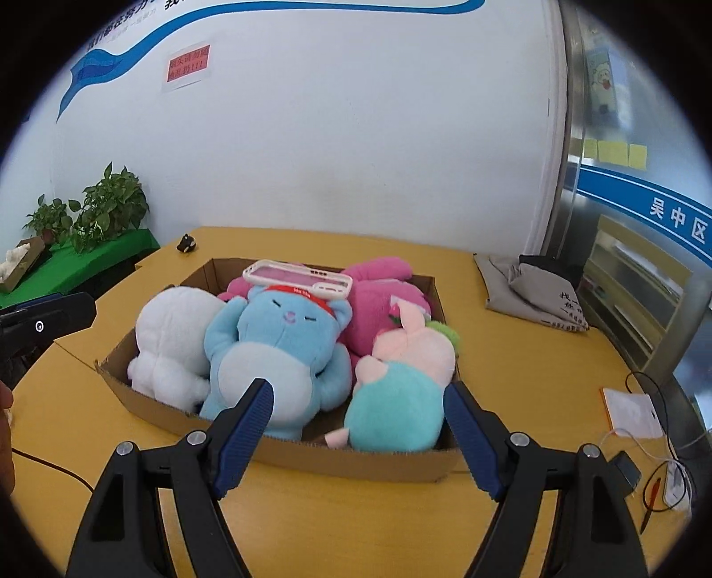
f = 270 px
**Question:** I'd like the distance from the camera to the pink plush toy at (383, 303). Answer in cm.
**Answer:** 37.3 centimeters.

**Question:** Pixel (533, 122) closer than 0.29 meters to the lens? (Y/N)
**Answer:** N.

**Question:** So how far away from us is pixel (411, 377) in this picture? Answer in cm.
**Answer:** 25.4 centimeters.

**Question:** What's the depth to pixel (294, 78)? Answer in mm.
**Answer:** 664 millimeters.

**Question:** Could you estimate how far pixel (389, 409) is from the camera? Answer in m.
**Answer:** 0.239 meters.

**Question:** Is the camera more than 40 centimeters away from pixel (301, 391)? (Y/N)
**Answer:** N.

